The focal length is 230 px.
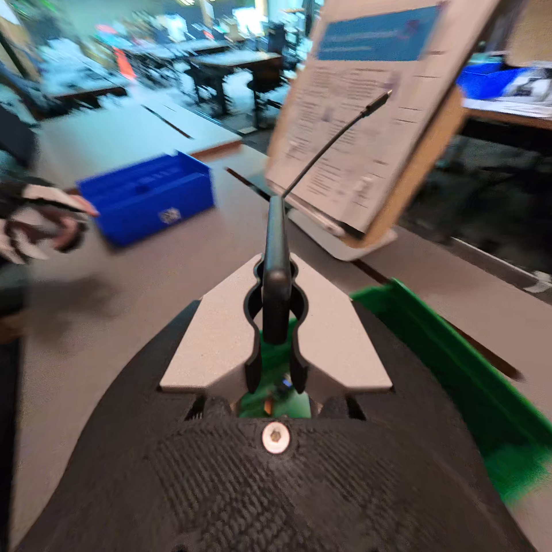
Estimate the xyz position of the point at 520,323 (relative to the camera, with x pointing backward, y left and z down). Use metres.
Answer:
(-0.370, -0.390, 0.076)

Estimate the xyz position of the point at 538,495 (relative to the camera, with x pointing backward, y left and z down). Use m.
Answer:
(-0.242, -0.275, 0.229)

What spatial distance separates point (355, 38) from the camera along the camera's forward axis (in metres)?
0.355

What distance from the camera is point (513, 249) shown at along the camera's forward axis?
144.0 cm

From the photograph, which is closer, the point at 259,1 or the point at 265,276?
the point at 265,276

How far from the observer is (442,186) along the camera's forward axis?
1999 millimetres

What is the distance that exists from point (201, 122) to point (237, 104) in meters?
4.027

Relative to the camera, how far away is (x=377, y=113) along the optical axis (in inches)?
13.29

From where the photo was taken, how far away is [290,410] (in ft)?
1.010

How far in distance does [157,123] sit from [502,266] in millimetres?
2116

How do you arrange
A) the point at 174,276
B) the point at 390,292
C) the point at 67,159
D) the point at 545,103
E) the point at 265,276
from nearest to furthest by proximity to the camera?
the point at 265,276, the point at 390,292, the point at 174,276, the point at 67,159, the point at 545,103

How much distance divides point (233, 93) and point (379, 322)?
596.5 centimetres

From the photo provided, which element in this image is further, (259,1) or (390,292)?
(259,1)

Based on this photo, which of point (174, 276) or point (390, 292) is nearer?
point (390, 292)

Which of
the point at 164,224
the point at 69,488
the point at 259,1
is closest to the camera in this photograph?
the point at 69,488

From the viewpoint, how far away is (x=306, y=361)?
0.231 feet

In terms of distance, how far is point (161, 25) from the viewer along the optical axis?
15.024ft

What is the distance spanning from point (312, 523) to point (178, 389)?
0.042 meters

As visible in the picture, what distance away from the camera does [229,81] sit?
189.72 inches

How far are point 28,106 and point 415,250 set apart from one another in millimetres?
4571

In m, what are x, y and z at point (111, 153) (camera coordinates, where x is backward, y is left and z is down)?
(-0.954, 0.679, -0.505)

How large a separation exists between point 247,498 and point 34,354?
20.99 inches

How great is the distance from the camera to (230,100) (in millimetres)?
4256
